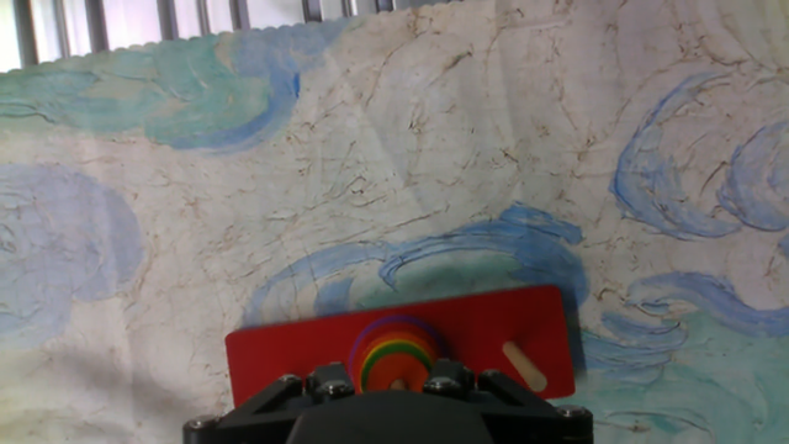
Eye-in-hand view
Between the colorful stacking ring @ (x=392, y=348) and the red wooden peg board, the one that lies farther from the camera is the red wooden peg board.
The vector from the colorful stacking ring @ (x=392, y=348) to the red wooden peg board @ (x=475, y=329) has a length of 72 mm.
